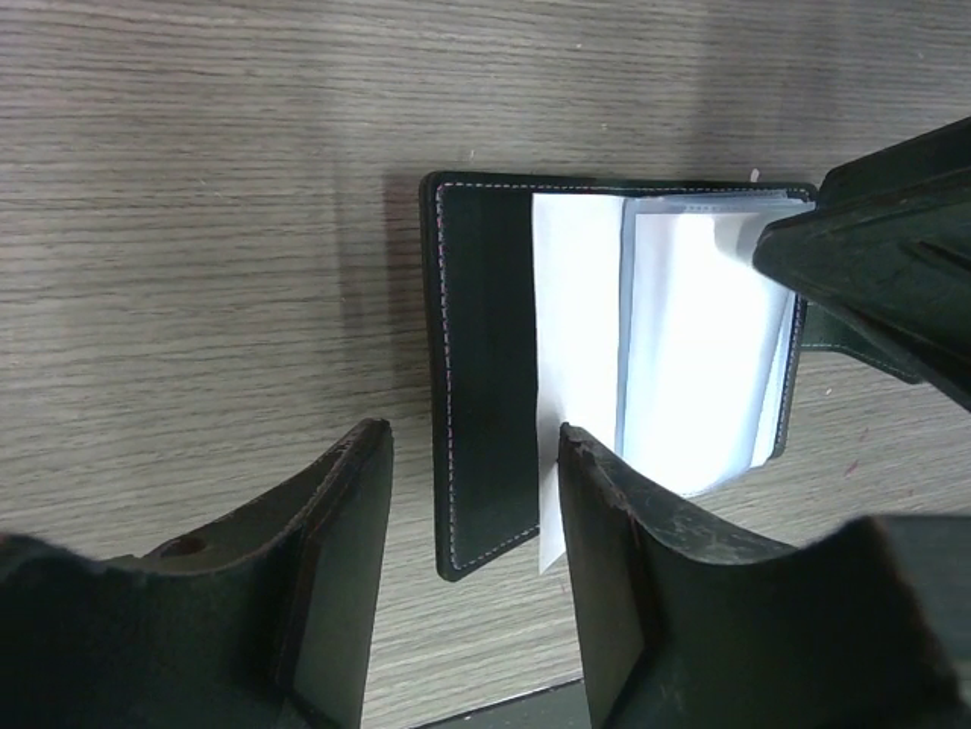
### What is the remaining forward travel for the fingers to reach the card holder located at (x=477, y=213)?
3 centimetres

